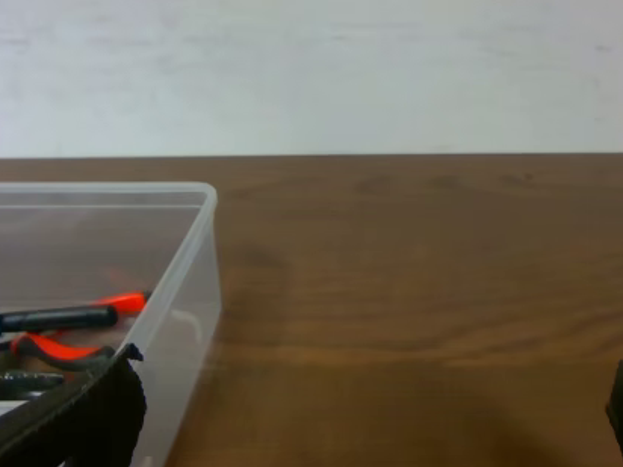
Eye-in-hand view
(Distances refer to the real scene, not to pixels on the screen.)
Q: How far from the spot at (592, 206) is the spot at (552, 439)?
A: 30.0 cm.
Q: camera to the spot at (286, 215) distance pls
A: 49.9 cm.
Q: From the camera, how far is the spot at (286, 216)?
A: 49.6 cm.
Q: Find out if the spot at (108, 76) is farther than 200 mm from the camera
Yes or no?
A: Yes.
